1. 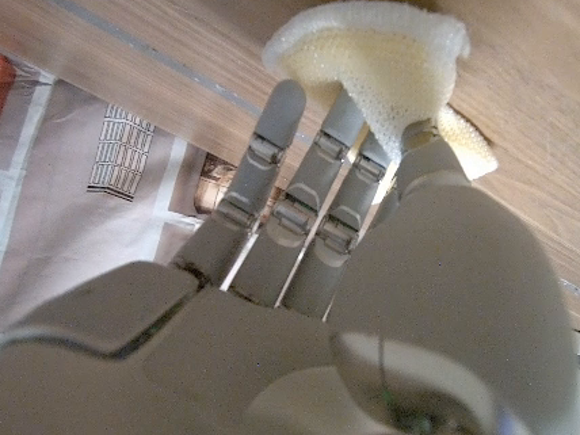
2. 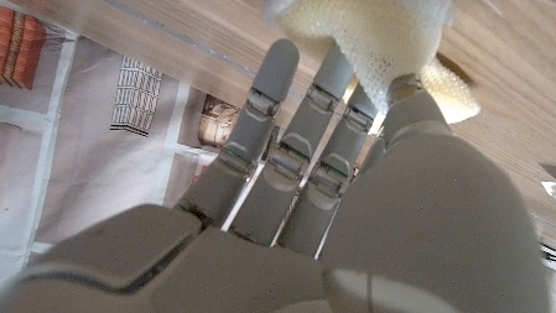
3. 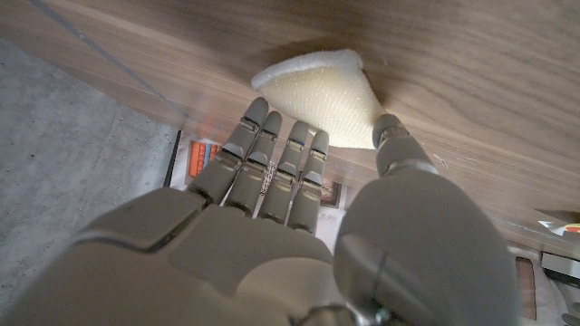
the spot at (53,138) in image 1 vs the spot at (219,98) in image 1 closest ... The spot at (219,98) in image 1.
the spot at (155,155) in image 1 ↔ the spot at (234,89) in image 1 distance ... 30.7 cm.
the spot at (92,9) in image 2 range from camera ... 32.0 cm.
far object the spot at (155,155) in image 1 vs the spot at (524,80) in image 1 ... The spot at (155,155) in image 1.
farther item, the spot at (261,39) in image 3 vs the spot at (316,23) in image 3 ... The spot at (261,39) in image 3.
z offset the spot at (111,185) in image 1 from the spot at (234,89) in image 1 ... 25.8 cm.
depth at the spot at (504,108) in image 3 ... 10.5 cm.
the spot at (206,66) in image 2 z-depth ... 33.7 cm.
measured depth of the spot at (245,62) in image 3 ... 14.4 cm.
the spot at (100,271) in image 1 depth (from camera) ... 46.7 cm.
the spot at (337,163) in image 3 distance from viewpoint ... 36.2 cm.
